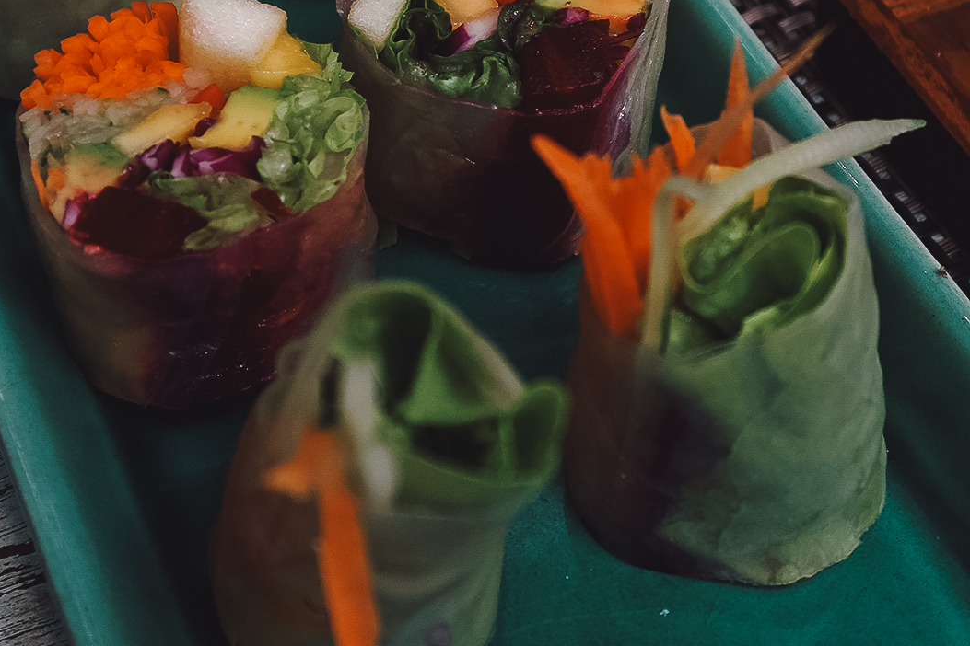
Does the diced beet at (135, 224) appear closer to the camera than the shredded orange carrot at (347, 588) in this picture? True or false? False
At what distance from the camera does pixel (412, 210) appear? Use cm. 30.9
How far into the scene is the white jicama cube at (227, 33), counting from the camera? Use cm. 29.1
